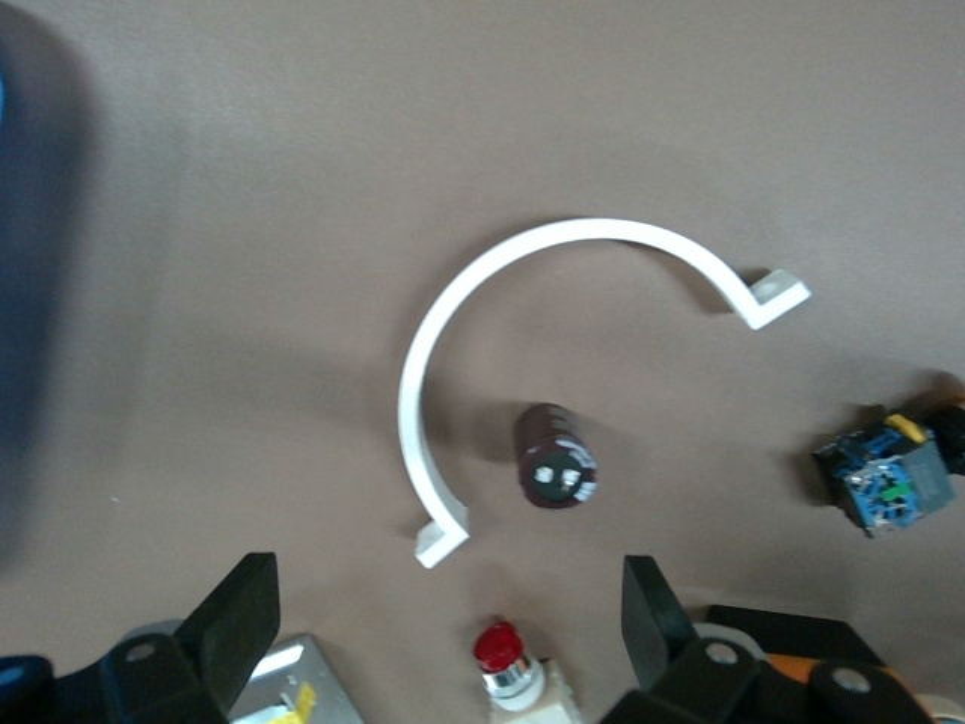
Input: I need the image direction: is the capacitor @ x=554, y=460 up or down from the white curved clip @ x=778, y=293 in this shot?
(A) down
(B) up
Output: A
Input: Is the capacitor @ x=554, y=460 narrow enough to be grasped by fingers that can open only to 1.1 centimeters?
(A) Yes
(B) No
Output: B
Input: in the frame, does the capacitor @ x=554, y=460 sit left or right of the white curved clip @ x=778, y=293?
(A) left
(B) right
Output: A
